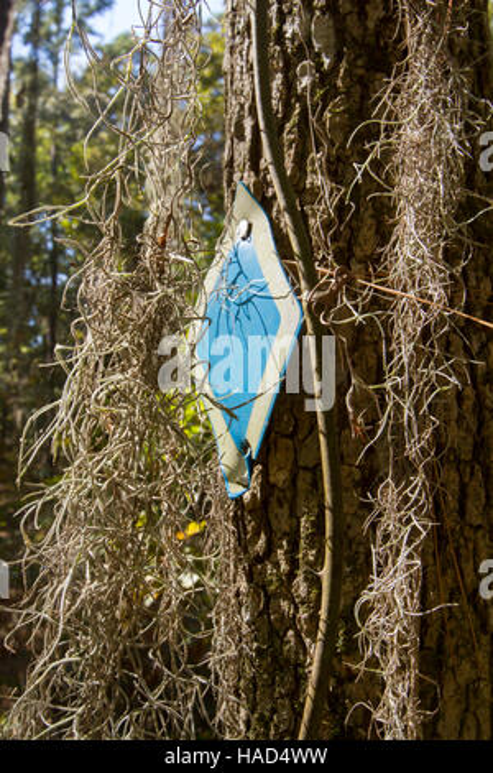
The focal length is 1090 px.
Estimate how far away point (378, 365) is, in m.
0.498
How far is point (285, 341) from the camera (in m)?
0.489
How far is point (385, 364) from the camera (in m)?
0.494
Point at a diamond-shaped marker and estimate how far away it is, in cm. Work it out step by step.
Position in the image: (245, 337)
Endpoints: (235, 495), (245, 186)
Apparent span = √((245 - 235)² + (495 - 186)²) = 309 px
Physical span ≈ 14.5 cm
Depth = focal length · physical span / apparent span = 1090 · 14.5 / 309 = 51.1 cm
